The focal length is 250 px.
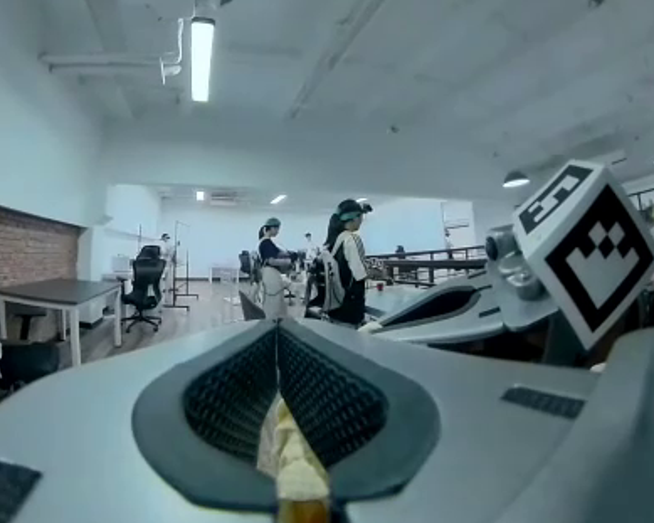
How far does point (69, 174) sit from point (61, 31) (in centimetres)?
153.5

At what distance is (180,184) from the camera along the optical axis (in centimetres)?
306.3

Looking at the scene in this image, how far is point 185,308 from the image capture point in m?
4.410

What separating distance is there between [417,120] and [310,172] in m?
2.486

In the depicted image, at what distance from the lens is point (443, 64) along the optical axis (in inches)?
109.92

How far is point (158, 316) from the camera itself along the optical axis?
344.2 centimetres

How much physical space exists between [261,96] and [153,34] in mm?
1807

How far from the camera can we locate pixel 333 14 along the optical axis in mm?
1750

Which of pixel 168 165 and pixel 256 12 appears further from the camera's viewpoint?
pixel 168 165

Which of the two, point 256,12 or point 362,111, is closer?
point 256,12

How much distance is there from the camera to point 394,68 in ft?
9.332

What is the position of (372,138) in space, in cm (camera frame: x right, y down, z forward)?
(93.5, -227.3, 446.4)

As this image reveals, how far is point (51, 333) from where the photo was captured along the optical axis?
1.820 m

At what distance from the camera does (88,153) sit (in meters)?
2.089

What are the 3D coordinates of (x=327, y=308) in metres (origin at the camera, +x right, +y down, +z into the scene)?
(0.003, 0.327, 1.808)

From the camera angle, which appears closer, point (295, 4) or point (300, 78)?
point (295, 4)

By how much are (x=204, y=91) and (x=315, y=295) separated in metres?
2.314

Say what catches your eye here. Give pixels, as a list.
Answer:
- cloth (290,451)
